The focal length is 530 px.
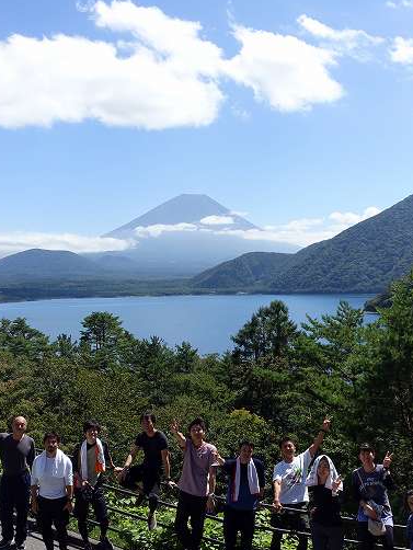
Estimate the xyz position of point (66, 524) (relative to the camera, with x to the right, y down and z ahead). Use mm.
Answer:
(-1581, 2817, 6016)

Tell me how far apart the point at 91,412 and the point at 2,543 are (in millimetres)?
23660

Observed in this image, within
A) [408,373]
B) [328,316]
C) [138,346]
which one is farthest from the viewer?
[138,346]

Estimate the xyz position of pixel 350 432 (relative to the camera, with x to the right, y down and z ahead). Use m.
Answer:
(4.03, 4.42, 14.78)

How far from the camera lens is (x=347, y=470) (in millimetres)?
15273

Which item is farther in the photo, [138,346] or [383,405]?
[138,346]

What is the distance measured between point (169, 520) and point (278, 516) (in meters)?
1.66

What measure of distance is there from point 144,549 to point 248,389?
33234 millimetres

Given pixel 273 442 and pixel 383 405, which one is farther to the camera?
pixel 273 442

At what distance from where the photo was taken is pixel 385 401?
45.6ft

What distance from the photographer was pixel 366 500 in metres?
5.19

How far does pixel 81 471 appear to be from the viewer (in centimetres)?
607

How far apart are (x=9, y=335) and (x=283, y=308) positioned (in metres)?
39.4

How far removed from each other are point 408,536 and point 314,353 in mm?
16473

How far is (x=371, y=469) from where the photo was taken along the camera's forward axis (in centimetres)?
528

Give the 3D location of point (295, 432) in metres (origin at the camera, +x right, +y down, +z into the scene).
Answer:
(4.39, 7.79, 26.10)

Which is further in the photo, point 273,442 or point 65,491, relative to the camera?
point 273,442

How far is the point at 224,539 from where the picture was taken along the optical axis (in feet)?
19.2

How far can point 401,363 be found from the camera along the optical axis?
1346 centimetres

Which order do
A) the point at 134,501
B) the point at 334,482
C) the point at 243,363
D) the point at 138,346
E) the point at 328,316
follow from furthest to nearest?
the point at 138,346 > the point at 243,363 > the point at 328,316 > the point at 134,501 > the point at 334,482

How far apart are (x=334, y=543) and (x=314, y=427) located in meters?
13.9

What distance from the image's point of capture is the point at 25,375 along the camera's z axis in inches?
1424

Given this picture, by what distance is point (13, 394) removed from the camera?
27.8 meters
